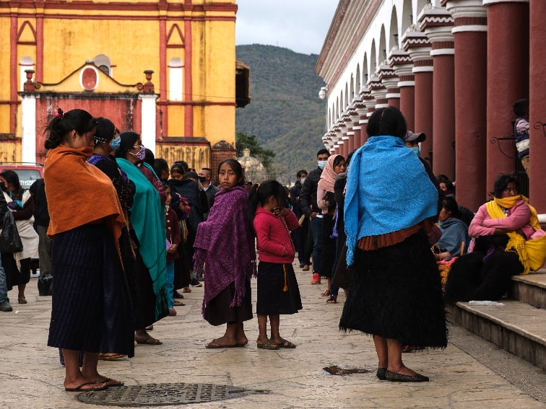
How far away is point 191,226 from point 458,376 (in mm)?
8077

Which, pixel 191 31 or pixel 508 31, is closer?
pixel 508 31

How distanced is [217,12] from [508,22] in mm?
34888

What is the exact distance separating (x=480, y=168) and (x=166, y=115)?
1297 inches

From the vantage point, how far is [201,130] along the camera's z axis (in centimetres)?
4788

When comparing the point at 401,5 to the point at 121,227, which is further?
the point at 401,5

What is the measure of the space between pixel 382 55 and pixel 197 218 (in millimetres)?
16179

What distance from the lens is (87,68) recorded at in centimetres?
4181

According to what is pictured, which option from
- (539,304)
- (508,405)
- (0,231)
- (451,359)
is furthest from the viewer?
(0,231)

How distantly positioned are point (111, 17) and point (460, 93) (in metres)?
33.6

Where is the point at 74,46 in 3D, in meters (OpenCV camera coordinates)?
(-8.80, -7.02, 47.36)

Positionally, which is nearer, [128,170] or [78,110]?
[78,110]

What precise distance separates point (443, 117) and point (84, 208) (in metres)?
13.3

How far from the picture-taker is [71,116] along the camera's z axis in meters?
6.65

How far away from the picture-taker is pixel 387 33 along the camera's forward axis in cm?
2726

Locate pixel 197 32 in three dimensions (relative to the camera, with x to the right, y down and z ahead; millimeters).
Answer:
(-3349, -7660, 47409)

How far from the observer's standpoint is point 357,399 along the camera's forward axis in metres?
6.15

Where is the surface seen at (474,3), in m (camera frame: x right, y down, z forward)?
(2.94, -2.93, 15.61)

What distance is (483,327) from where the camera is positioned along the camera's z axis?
8.89m

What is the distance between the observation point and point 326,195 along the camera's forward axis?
13429 millimetres

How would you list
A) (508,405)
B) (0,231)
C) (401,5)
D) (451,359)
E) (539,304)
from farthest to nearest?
(401,5) → (0,231) → (539,304) → (451,359) → (508,405)

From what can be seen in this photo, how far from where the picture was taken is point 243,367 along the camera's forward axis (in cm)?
748

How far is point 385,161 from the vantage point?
6956 millimetres
